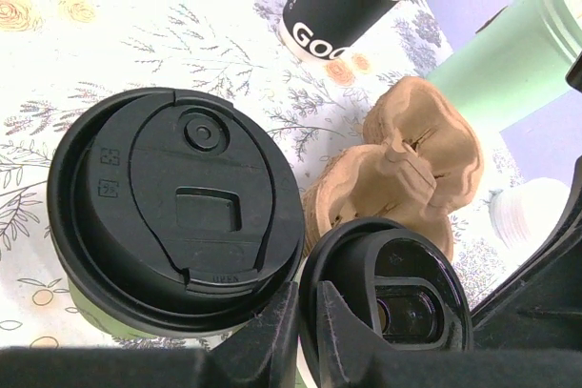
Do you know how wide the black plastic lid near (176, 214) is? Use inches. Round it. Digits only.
3

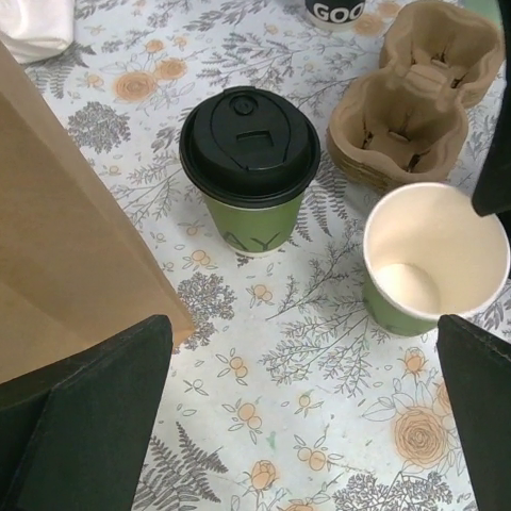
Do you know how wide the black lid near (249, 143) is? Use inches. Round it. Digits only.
4

